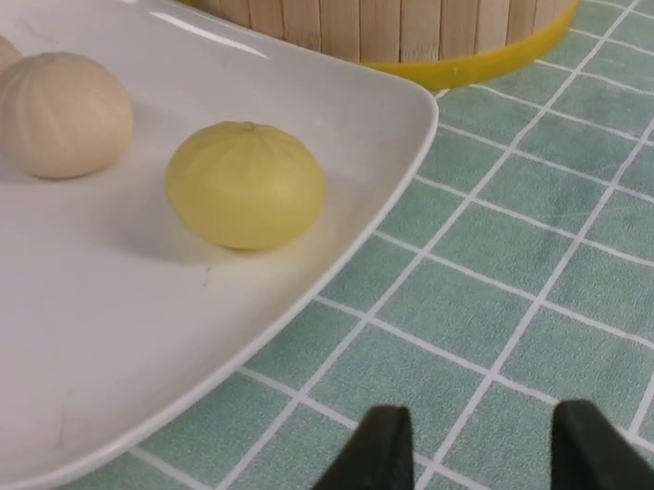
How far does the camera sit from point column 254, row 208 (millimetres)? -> 289 millimetres.
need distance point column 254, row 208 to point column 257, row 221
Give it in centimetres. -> 0.5 centimetres.
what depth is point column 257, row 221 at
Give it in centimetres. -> 29.1 centimetres.
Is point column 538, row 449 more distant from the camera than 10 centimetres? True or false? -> True.
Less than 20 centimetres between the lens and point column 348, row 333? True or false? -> False.
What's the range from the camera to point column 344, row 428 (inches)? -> 10.2 inches.
